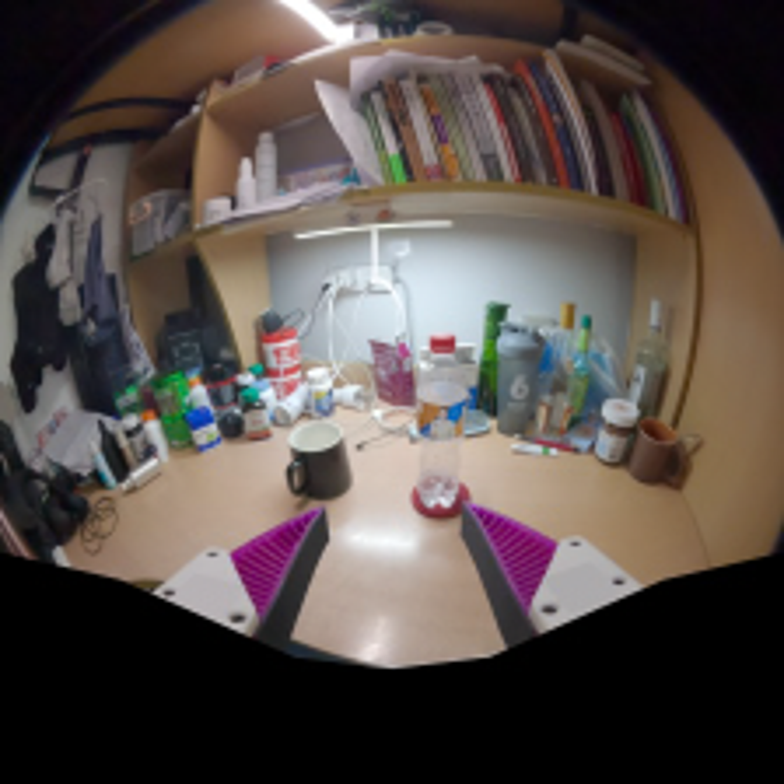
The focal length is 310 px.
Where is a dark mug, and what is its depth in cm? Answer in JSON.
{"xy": [320, 460], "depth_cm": 44.2}
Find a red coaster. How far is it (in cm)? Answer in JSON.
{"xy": [439, 512], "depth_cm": 42.1}
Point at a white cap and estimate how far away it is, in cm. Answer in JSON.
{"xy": [617, 411], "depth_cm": 46.5}
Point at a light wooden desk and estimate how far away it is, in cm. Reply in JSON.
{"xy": [386, 579], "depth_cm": 32.8}
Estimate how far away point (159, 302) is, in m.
0.740
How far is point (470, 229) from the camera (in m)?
0.724
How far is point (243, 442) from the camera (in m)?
0.623
